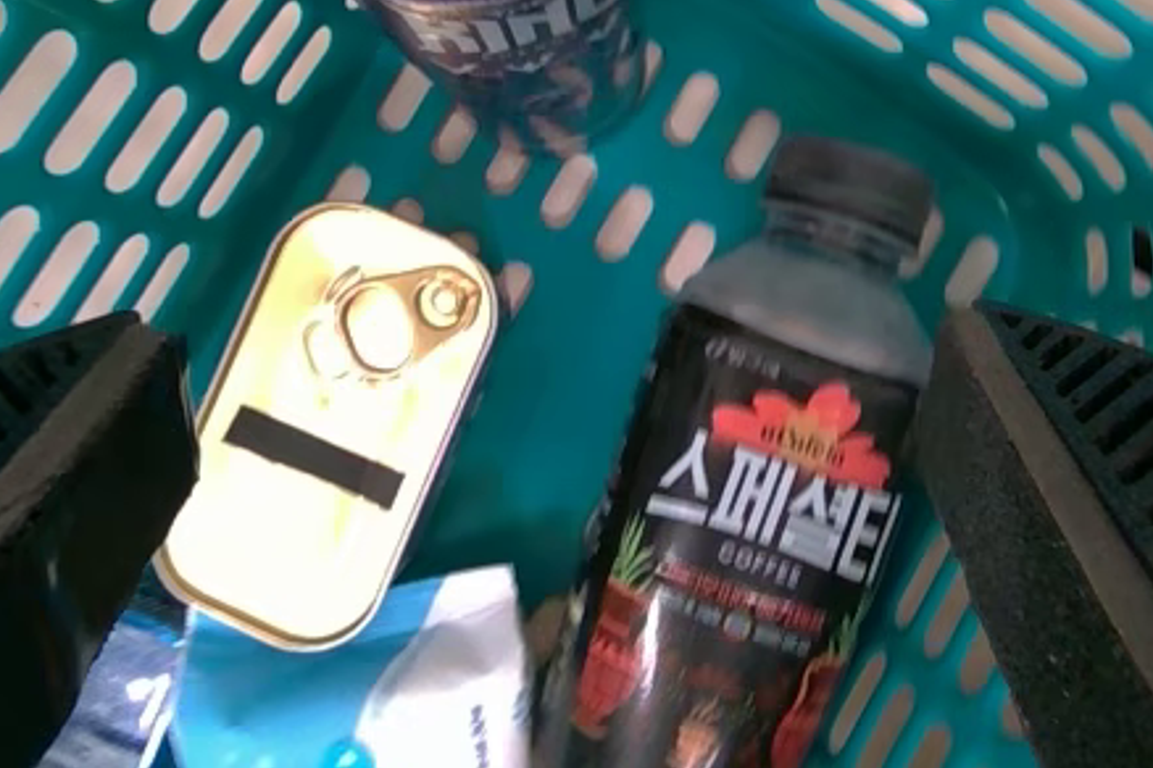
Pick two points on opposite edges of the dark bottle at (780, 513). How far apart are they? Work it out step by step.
Physical span ≈ 6.2 cm
Opposite edges: (619, 456), (889, 552)
Apparent span = sqrt((889 - 619)^2 + (552 - 456)^2) = 287 px
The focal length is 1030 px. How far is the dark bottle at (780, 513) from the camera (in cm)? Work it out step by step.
Depth = focal length * physical span / apparent span = 1030 * 6.2 / 287 = 22.3 cm
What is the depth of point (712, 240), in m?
0.286
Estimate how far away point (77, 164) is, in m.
0.202
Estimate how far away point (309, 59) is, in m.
0.259
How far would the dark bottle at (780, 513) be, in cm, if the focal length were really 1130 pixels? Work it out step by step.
Depth = focal length * physical span / apparent span = 1130 * 6.2 / 287 = 24.4 cm
